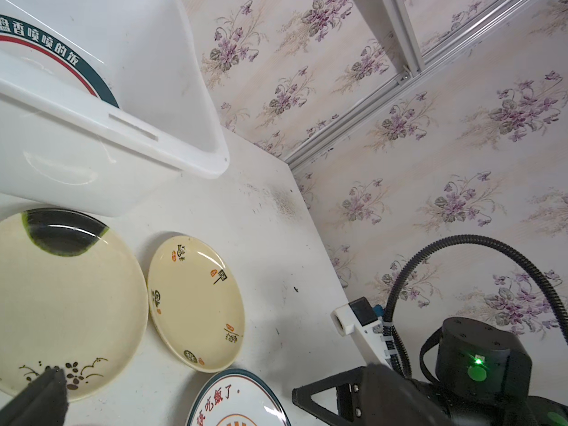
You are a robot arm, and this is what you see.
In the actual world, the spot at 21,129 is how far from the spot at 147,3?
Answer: 11.9 inches.
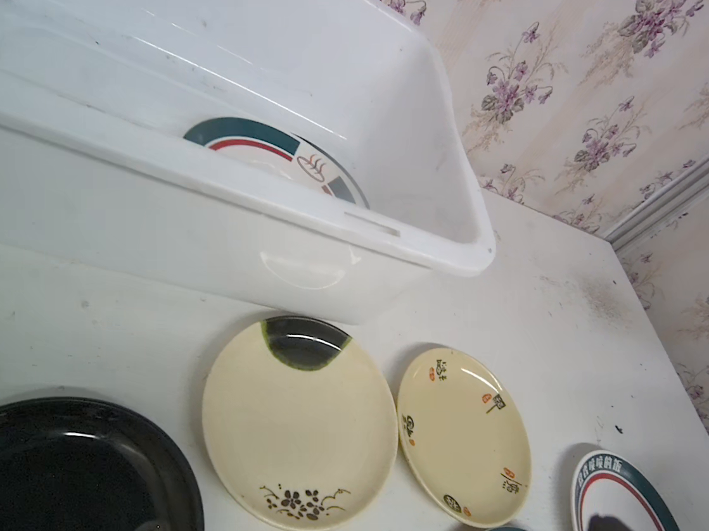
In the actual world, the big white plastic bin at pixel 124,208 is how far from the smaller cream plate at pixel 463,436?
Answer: 12.6 inches.
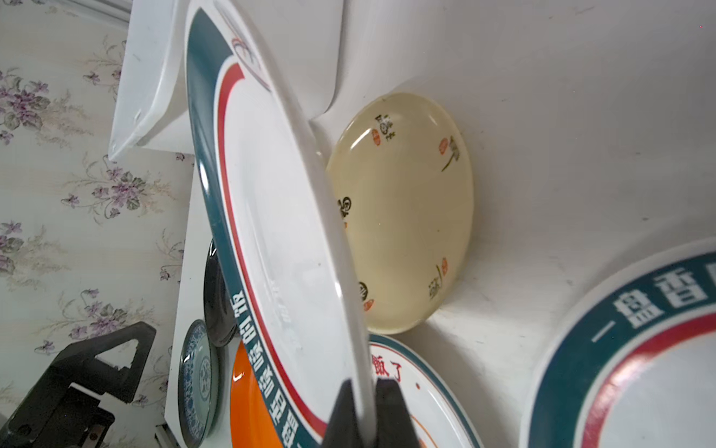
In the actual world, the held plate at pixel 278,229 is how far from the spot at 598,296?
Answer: 5.3 inches.
